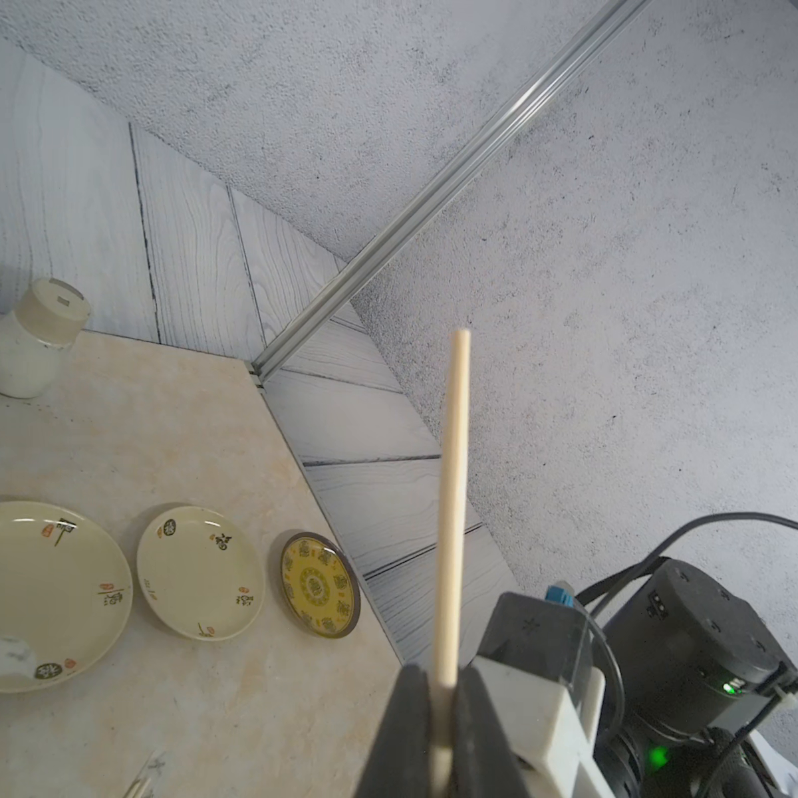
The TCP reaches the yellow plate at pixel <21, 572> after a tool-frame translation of 331 mm left, 178 mm down and 212 mm forward.
